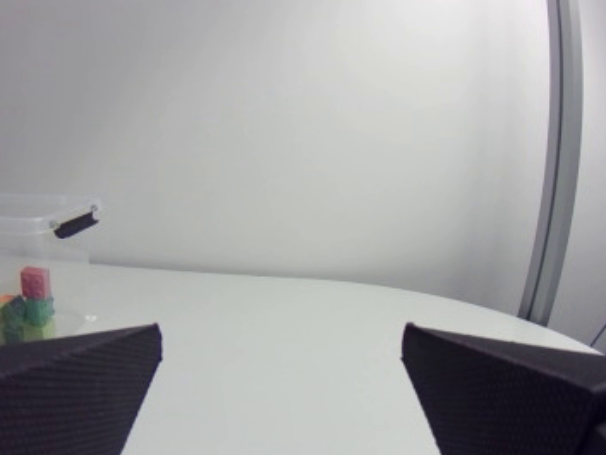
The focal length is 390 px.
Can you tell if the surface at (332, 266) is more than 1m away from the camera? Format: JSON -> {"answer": false}
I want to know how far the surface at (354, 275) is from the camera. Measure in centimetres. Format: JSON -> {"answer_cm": 84.6}
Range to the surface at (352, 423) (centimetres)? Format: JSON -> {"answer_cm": 35.4}
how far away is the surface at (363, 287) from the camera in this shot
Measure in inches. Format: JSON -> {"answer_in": 30.7}
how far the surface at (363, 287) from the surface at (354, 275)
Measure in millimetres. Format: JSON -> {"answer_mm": 67}
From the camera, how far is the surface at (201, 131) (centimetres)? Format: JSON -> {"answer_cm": 75.2}
